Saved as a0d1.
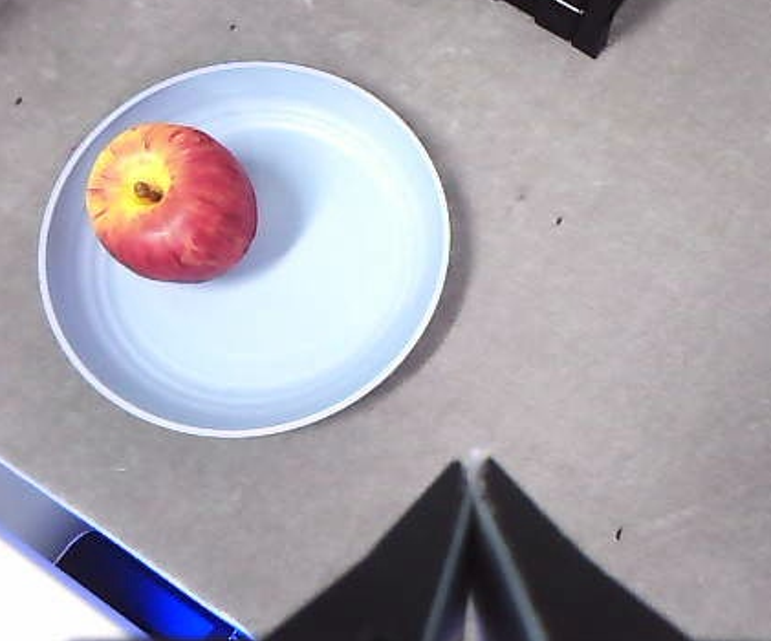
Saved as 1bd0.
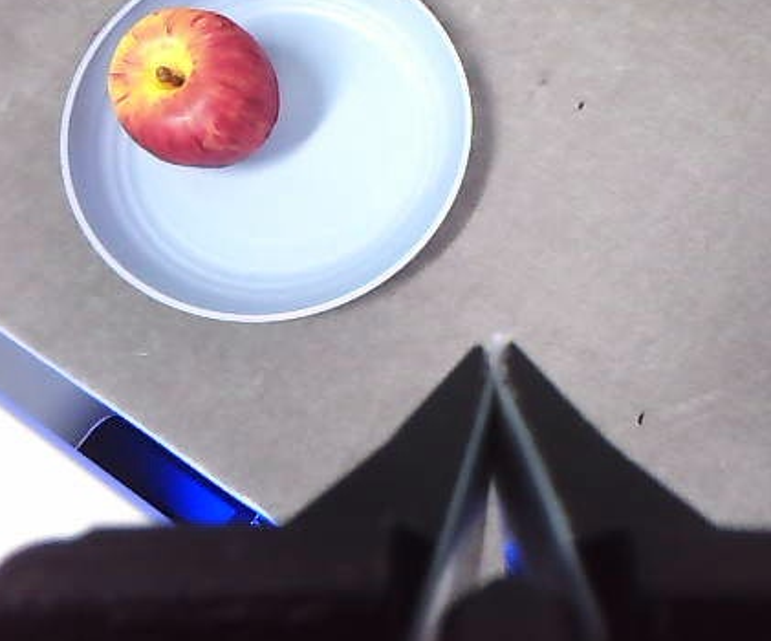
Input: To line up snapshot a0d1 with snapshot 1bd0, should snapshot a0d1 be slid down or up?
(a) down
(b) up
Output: b
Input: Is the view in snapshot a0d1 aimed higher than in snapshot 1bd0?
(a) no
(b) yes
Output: b
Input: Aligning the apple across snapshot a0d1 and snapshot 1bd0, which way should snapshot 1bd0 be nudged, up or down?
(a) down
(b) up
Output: a
